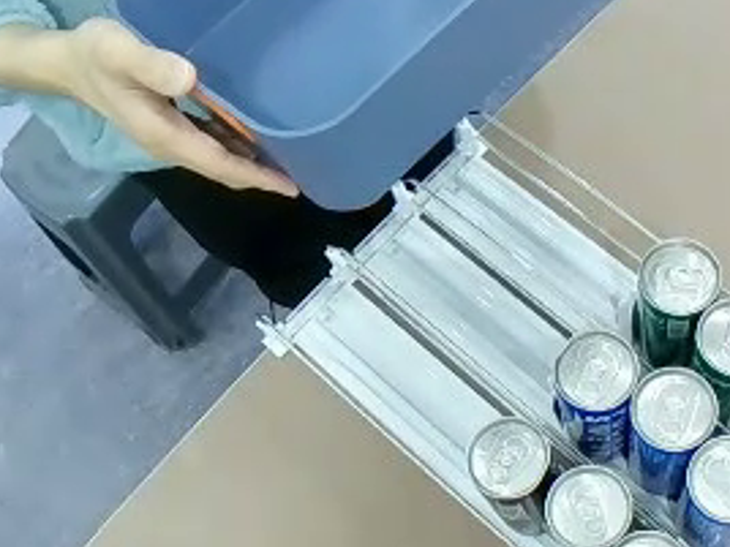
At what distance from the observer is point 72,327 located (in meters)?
1.874

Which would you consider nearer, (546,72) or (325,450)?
(325,450)

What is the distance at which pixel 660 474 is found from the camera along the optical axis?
0.578m

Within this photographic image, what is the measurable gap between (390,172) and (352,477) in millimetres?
263

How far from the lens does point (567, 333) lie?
0.723m

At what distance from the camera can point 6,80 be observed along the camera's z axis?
0.594m

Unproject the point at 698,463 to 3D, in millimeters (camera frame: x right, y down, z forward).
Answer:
(189, 106, 528)

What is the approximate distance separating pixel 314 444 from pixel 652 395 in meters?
0.286

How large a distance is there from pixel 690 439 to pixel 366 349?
291mm

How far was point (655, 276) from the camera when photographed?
1.913 feet

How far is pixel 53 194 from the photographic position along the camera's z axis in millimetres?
1509

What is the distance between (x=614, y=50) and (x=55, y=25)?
463 mm

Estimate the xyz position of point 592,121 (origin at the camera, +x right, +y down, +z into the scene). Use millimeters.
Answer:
(186, -130, 796)

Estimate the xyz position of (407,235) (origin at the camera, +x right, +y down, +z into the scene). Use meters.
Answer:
(0.033, -0.031, 0.788)

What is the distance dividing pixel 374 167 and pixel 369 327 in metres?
0.236

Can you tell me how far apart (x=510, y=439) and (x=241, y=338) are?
124.3 centimetres

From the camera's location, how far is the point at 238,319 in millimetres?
1798

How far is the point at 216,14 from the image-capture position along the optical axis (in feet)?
2.066

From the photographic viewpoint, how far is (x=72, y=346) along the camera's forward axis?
1.858 metres
